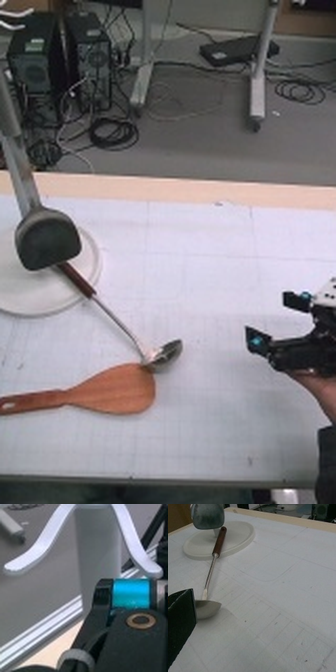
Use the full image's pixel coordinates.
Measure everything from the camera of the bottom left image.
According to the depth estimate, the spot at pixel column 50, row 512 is 2.10 m from the camera.
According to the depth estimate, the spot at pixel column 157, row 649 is 0.06 m from the camera.
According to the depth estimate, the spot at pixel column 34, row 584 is 1.66 m from the camera.
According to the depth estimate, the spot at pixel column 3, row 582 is 1.68 m from the camera.
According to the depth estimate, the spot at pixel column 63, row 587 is 1.64 m from the camera.
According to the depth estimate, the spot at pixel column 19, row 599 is 1.59 m from the camera.
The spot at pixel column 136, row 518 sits 2.05 m from the camera.
